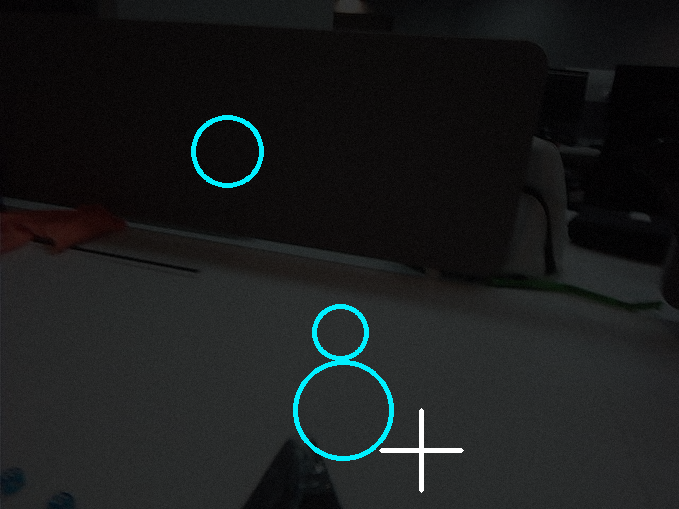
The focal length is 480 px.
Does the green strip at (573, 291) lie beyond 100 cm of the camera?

Nope

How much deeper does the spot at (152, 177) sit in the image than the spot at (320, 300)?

17.4 cm

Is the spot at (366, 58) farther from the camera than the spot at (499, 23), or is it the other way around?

The spot at (499, 23)

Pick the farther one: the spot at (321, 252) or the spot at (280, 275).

The spot at (321, 252)

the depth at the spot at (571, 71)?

372.4 cm

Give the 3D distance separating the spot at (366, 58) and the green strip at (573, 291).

45.6 cm

